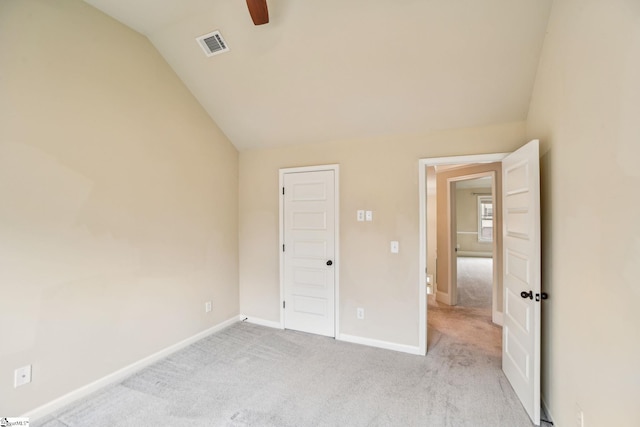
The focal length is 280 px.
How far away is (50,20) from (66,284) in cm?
202

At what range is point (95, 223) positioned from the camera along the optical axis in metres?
2.38

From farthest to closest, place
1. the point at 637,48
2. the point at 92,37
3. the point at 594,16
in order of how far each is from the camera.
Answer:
the point at 92,37 > the point at 594,16 > the point at 637,48

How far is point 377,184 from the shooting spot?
319 centimetres

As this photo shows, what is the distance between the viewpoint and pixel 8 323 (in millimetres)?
1894

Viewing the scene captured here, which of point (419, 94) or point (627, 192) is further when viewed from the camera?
point (419, 94)

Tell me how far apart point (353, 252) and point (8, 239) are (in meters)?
2.92

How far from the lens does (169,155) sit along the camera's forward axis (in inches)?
119

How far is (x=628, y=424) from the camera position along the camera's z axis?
1185 millimetres

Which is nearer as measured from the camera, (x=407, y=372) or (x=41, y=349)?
(x=41, y=349)

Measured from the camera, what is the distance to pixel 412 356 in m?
2.96

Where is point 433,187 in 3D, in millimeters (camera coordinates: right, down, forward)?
(2262, -518, 5520)

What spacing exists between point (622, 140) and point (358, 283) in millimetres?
2514

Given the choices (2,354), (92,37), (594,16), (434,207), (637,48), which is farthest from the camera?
(434,207)

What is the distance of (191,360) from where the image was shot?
114 inches

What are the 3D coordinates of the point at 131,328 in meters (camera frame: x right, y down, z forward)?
(-1.81, 1.10, 2.66)

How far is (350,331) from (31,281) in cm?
293

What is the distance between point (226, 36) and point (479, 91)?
235 cm

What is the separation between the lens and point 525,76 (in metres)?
2.33

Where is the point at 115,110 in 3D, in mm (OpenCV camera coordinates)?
(-1868, -941, 2529)

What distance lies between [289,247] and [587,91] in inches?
121

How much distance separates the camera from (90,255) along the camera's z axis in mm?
2344

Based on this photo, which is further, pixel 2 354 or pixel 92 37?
pixel 92 37
